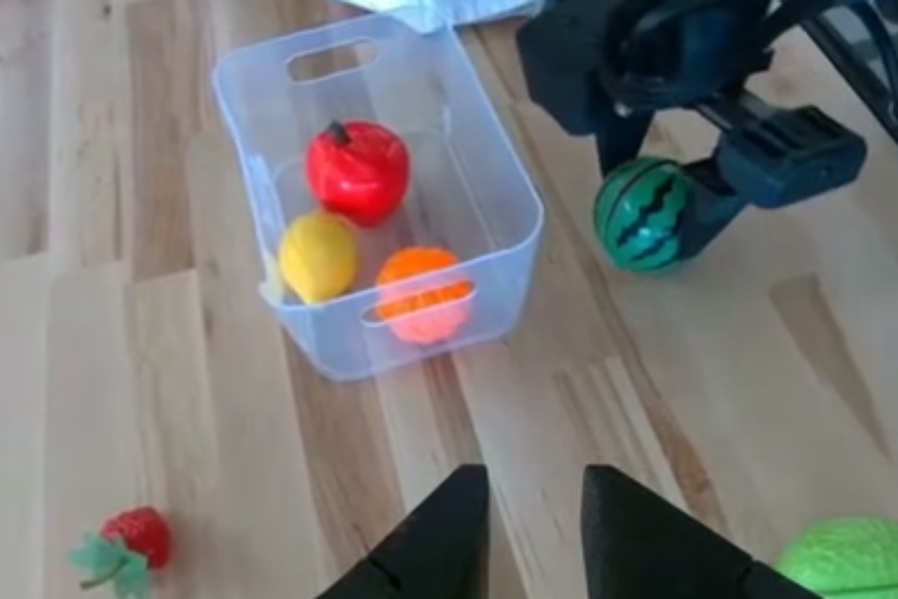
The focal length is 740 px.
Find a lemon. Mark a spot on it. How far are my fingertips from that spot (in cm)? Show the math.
Where the fingertips would meet: pixel (549, 505), depth ≈ 11.0 cm
Lemon: pixel (316, 250), depth ≈ 38.8 cm
Forward = object depth - fingertip depth = 38.8 - 11.0 = 27.8 cm
Right of the fingertips ≈ -9.6 cm
Down from the fingertips ≈ -8.5 cm
Straight-line distance = √(forward² + right² + down²) = √(27.8² + (-9.6)² + (-8.5)²) = 30.6 cm
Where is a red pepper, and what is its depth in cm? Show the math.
Pixel: (355, 154)
Opposite edges: (311, 146), (403, 192)
Span in the image = √((403 - 311)² + (192 - 146)²) = 103 px
Real span ≈ 5.8 cm
Depth = focal length × real span / span in the image = 740 × 5.8 / 103 = 41.7 cm
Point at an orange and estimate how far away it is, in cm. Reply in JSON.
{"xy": [421, 312], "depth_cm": 35.7}
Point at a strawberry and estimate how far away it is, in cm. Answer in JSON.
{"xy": [122, 552], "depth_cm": 33.1}
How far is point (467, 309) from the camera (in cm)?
37.4
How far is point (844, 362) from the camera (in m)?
0.396
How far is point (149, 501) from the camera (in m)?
0.374
